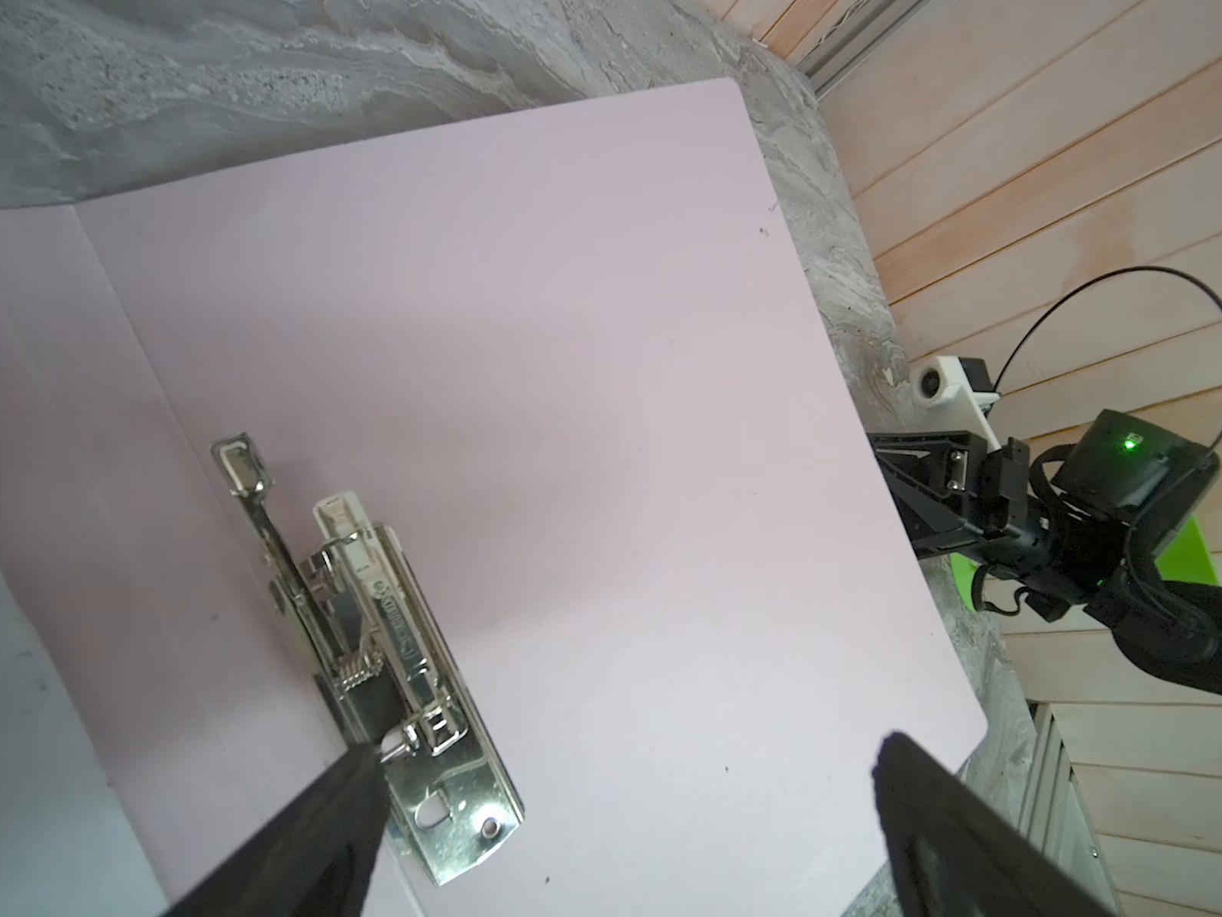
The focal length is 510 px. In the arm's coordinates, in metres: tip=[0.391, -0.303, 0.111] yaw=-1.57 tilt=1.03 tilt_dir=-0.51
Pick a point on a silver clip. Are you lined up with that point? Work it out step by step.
Silver clip: pixel (387, 635)
Where the gripper would land if lowered straight down: (461, 744)
Offset right in the image ≈ -0.025 m
Offset up in the image ≈ 0.026 m
Image right, in the arm's axes = (cos(yaw), sin(yaw)) = (cos(-1.57), sin(-1.57)) = (0.001, -1.000)
Image up, in the arm's axes = (-sin(yaw), cos(yaw)) = (1.000, 0.001)
Move = offset right × image right + offset up × image up = -0.025 × (0.001, -1.000) + 0.026 × (1.000, 0.001) = (0.026, 0.025) m
New position = tip + move = (0.391, -0.303) + (0.026, 0.025) = (0.417, -0.278) m
Distance to move = √(0.026² + 0.025²) = 0.036 m
Lined up (within 0.02 m)? 0.036 ≥ 0.02, so no
